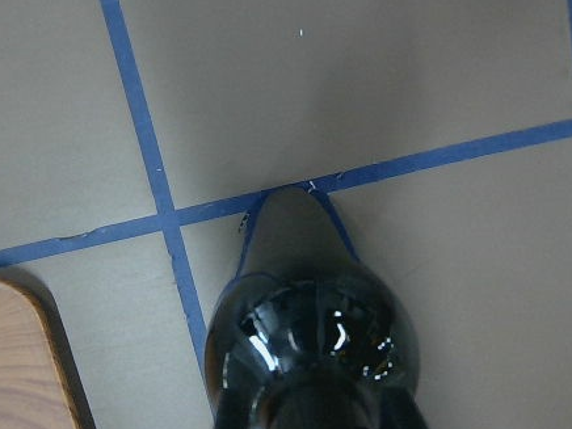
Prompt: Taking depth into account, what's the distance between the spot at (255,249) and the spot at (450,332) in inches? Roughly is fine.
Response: about 7 inches

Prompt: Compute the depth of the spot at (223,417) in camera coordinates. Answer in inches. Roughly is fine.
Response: about 6 inches

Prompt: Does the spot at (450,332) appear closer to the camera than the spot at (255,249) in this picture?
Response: no

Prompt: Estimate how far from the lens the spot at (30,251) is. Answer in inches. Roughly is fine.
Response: about 14 inches

